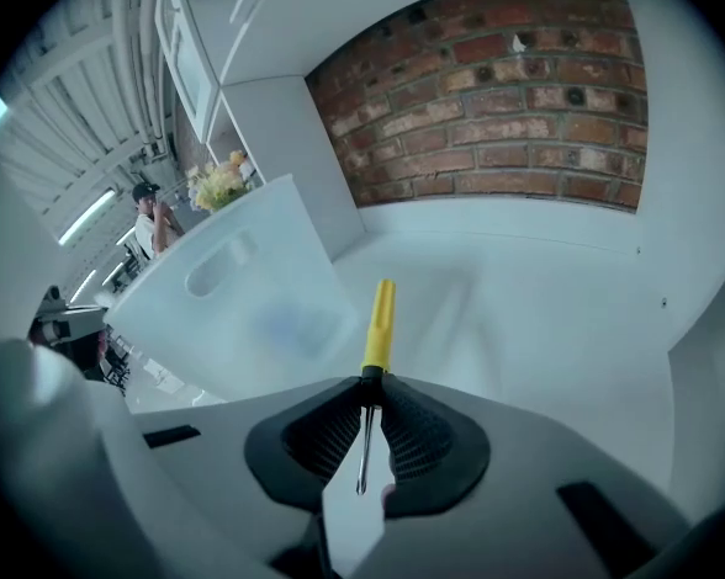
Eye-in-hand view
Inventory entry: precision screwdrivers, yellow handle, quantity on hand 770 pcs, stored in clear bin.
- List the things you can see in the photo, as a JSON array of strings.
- ["gripper with black ridged fingers", "yellow-handled screwdriver", "translucent plastic bin", "white shelf unit", "brick wall", "flowers", "person in a dark cap", "ceiling lights", "ceiling pipes"]
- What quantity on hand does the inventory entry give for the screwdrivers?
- The entry gives 770 pcs on hand.
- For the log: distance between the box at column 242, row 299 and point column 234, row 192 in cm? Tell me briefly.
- Approximately 40.2 cm.
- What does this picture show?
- A gripper holds a small screwdriver with a yellow handle beside a translucent plastic bin in a white shelf unit, with a brick wall behind and a person in a cap in the background.
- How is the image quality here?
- The view is bent by a wide-angle lens, with dark corners and a slightly soft, cool-toned look.
